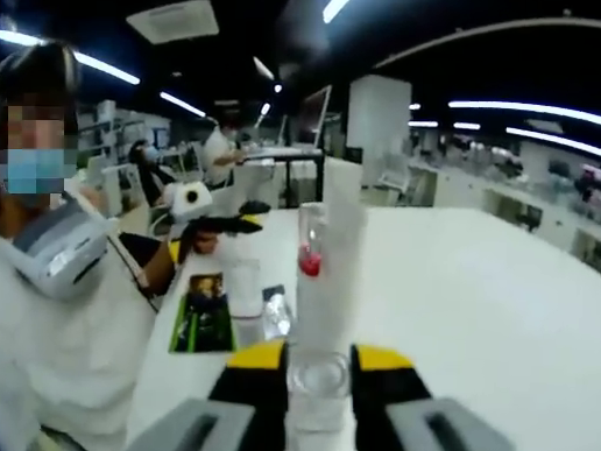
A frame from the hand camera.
- Is the surface at (x=289, y=288) more remote from the camera than the surface at (x=124, y=192)? Yes or no?
- No
- Which one's further back, the surface at (x=200, y=124) or the surface at (x=494, y=119)? Reply in plain English.
- Of the two, the surface at (x=200, y=124) and the surface at (x=494, y=119), the farther is the surface at (x=200, y=124).
- How far off is the surface at (x=345, y=133) from whoever took this picture? Reply in plain English.
- From the lens, the surface at (x=345, y=133) is about 4.83 meters away.
- Which is closer to the camera if you compare the surface at (x=453, y=181) and the surface at (x=499, y=163)? Reply in plain English.
- Between the surface at (x=453, y=181) and the surface at (x=499, y=163), the lens is nearest to the surface at (x=453, y=181).
- how far the surface at (x=124, y=192) from the surface at (x=345, y=133)
Reply in plain English.
- The distance of the surface at (x=124, y=192) from the surface at (x=345, y=133) is about 4.44 meters.
